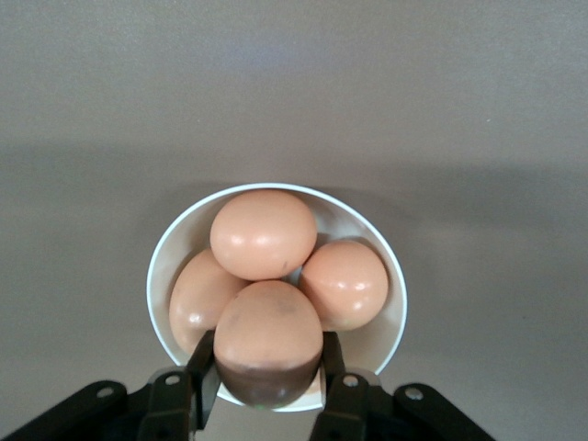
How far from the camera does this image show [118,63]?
0.575ft

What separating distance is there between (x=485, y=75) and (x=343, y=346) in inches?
5.98

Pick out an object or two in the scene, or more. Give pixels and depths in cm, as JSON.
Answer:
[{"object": "egg", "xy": [267, 343], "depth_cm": 13.3}]

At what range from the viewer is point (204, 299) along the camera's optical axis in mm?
162

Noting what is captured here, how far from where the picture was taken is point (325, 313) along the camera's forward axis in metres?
0.16

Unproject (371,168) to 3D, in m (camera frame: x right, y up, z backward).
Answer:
(0.039, 0.028, -0.186)

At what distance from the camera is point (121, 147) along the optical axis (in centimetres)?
18.9

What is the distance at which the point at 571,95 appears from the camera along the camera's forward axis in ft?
0.56

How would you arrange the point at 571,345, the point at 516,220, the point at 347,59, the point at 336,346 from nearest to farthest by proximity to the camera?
the point at 336,346
the point at 347,59
the point at 516,220
the point at 571,345

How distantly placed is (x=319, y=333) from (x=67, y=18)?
0.619 feet

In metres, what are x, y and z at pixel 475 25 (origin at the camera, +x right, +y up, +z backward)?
(0.082, 0.090, -0.162)

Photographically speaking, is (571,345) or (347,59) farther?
(571,345)

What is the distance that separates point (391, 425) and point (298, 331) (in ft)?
0.16

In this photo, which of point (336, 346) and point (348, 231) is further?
point (348, 231)

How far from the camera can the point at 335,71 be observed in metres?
0.17

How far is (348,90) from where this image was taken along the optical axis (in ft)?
0.57

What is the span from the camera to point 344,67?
17.0 cm
